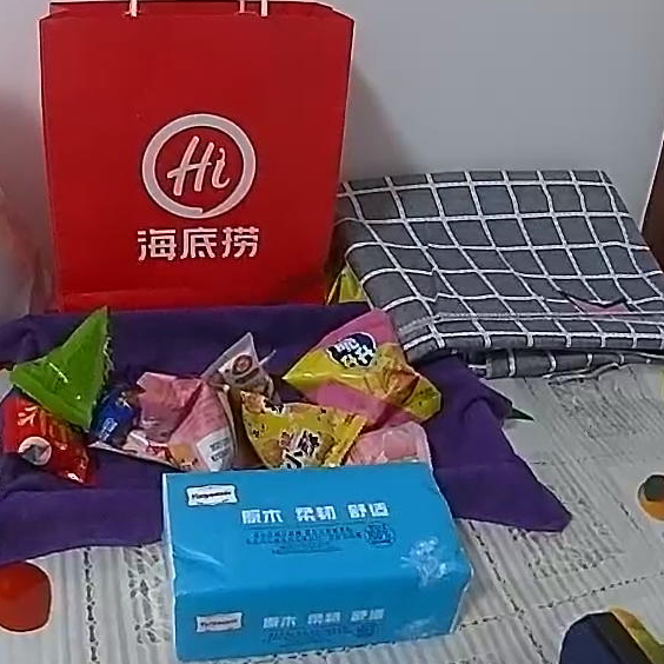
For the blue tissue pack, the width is 98 millimetres.
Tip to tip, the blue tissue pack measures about 151 millimetres.
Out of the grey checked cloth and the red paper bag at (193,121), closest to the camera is the red paper bag.
